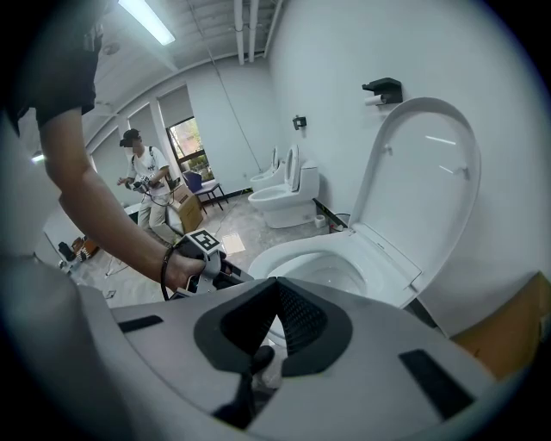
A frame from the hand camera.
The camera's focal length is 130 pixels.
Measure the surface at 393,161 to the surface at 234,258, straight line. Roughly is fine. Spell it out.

One hundred thirty-three centimetres.

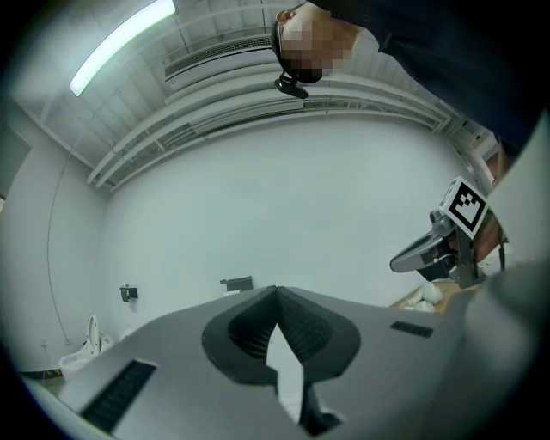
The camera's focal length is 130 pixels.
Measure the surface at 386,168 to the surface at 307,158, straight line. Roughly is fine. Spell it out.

Eighty centimetres.

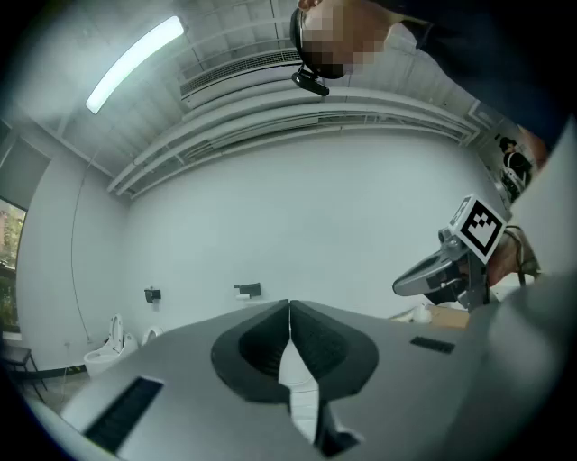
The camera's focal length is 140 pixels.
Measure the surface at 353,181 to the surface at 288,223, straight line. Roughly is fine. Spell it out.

Seventy-five centimetres.

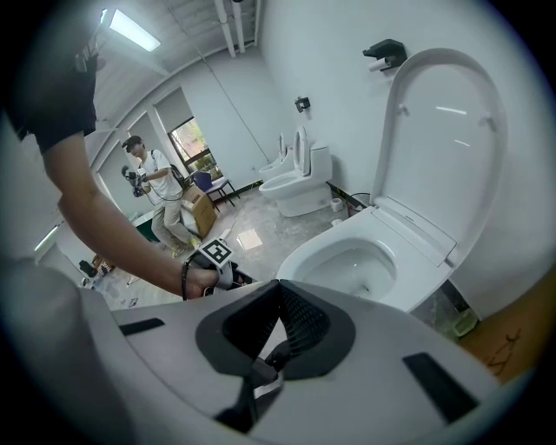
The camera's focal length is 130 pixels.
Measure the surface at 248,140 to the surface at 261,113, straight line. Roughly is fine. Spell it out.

Fifty-six centimetres.

